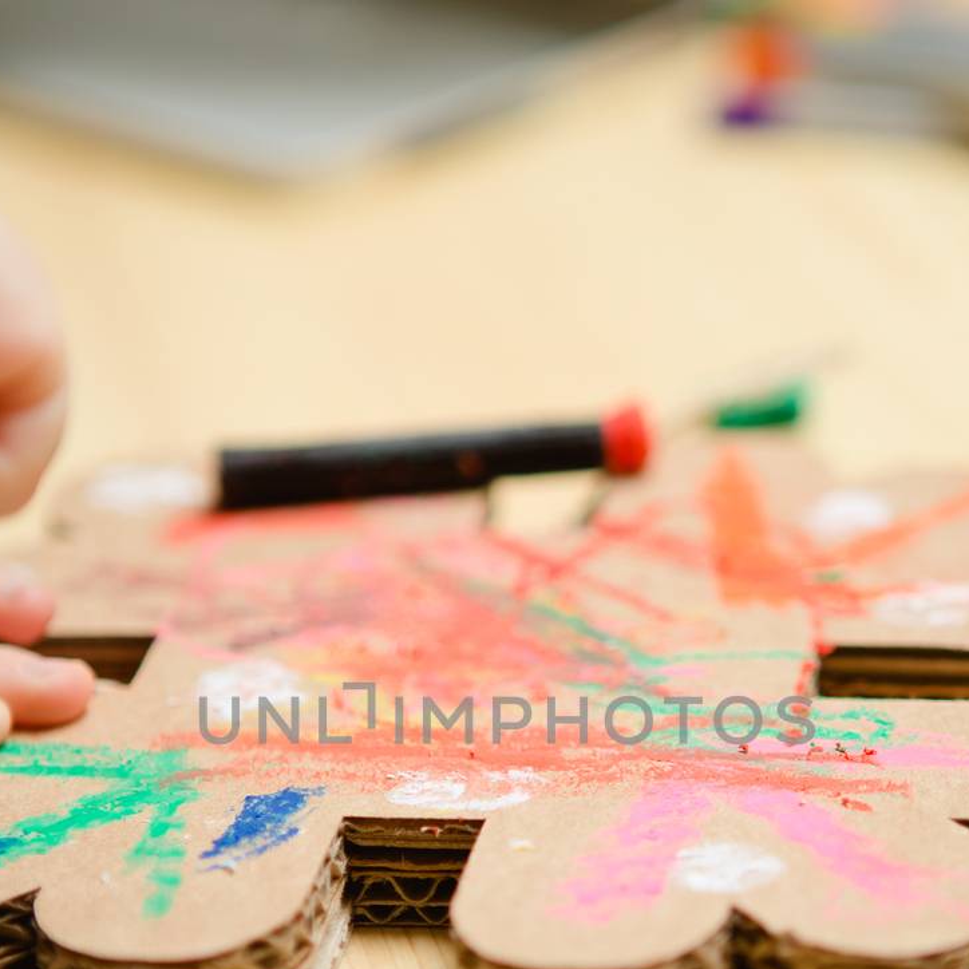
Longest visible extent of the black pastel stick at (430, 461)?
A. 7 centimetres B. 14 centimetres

A. 7 centimetres

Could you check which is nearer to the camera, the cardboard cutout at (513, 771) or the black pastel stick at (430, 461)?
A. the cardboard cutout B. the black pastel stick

A. the cardboard cutout

